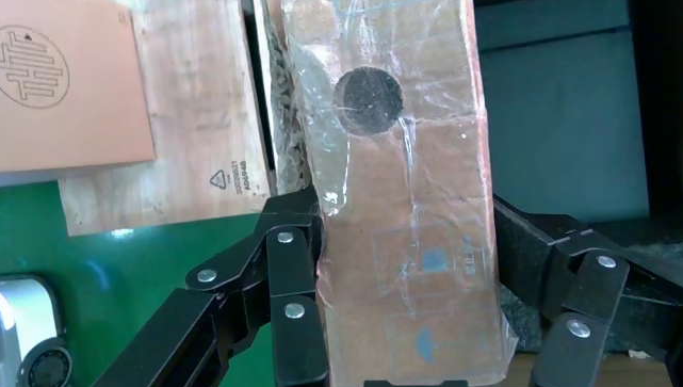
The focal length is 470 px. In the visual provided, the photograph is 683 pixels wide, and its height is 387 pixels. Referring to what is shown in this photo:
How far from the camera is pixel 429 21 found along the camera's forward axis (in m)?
0.130

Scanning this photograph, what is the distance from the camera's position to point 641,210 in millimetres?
395

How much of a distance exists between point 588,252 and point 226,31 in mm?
1077

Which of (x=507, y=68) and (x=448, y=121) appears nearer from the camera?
(x=448, y=121)

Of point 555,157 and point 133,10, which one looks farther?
point 133,10

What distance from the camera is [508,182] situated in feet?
1.440

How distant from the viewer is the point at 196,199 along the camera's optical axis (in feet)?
3.909

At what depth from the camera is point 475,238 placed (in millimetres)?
138

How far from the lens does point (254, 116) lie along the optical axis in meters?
1.084

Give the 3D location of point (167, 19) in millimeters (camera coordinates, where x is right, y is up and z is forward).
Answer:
(-415, 417, 1114)

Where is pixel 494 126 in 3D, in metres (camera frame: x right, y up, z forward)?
(0.147, 0.064, 0.434)

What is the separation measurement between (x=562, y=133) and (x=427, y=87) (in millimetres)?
332

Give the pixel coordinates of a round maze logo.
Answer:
(19,74)

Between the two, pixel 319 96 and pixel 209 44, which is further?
pixel 209 44

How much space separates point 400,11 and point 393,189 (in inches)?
2.04

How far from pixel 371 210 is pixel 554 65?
342 millimetres

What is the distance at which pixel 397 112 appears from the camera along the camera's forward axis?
0.135m

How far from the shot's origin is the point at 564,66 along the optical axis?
1.316 ft
